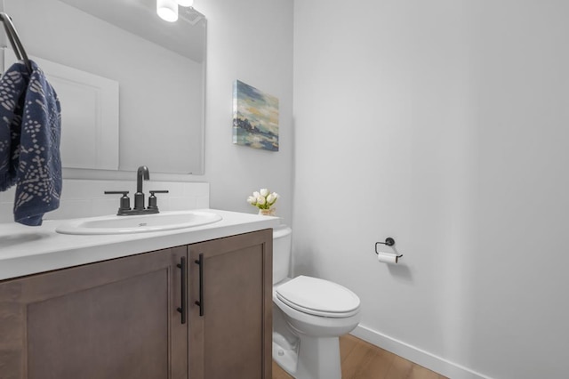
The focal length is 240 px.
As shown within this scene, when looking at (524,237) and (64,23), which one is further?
(524,237)

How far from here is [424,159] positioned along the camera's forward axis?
4.53 ft

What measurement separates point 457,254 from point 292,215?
1.15 metres

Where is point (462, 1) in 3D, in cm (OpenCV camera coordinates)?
(94, -100, 126)

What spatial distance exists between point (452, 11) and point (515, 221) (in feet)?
3.76

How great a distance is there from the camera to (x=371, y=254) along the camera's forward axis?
1579mm

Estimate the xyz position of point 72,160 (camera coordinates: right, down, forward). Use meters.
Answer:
(-0.83, -0.11, 0.94)

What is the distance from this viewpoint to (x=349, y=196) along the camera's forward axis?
5.49ft

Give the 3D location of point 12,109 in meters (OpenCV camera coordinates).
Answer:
(-0.61, -0.18, 0.54)

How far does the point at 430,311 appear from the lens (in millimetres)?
1362

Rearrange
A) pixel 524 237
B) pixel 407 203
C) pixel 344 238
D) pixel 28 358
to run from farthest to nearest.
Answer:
pixel 344 238 > pixel 407 203 > pixel 524 237 > pixel 28 358

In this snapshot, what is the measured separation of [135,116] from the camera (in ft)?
3.63

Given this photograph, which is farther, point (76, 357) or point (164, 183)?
point (164, 183)

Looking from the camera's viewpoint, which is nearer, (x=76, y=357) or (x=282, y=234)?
(x=76, y=357)

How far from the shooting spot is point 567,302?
103 centimetres

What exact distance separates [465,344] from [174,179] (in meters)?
1.77

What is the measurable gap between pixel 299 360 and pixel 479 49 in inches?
73.6

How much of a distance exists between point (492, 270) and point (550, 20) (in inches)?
46.4

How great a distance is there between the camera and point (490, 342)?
120 centimetres

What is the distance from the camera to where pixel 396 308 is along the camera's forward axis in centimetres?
148

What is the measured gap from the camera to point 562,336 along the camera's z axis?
1.04 meters

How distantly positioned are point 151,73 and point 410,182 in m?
1.52

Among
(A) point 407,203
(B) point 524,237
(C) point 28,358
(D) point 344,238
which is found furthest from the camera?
(D) point 344,238
